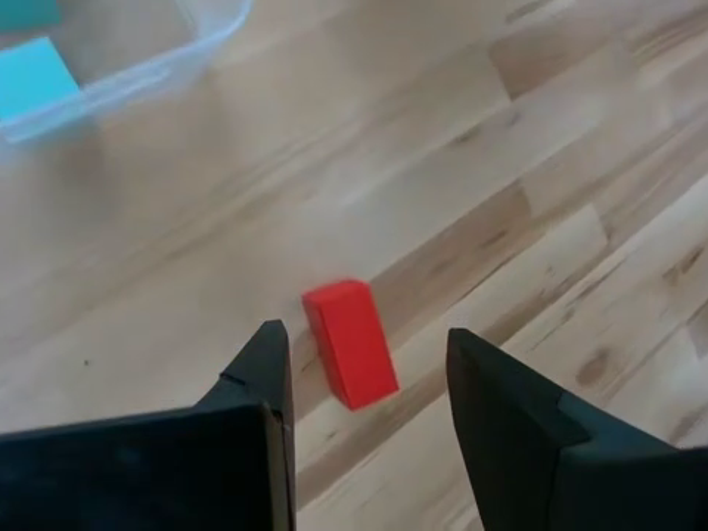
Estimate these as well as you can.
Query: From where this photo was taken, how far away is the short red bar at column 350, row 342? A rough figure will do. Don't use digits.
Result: Twenty-four centimetres
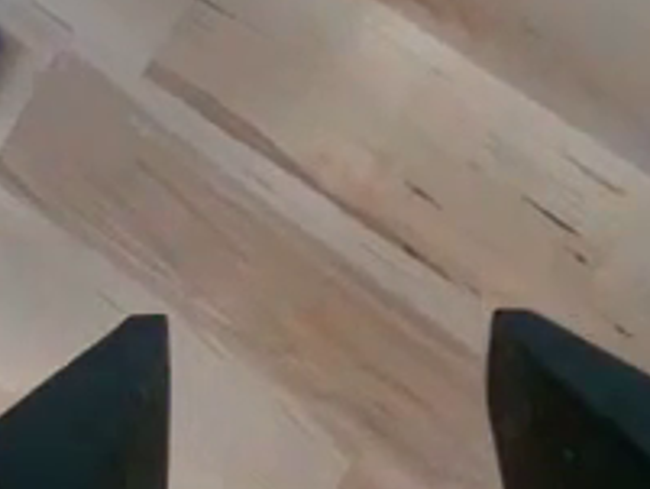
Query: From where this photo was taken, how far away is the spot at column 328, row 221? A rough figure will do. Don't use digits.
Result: Twenty-six centimetres
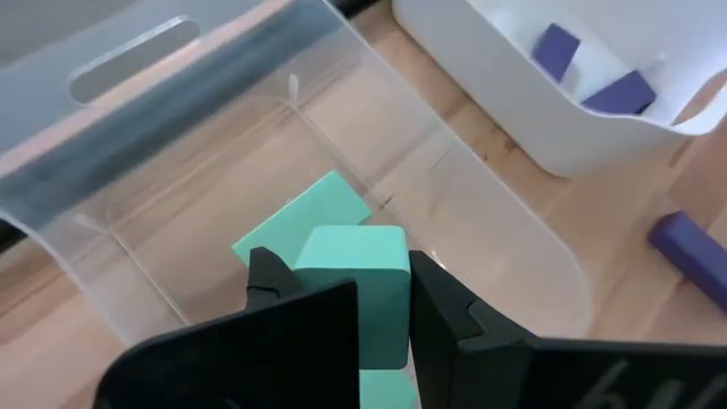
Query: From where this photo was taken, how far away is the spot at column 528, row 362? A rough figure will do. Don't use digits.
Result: Four centimetres
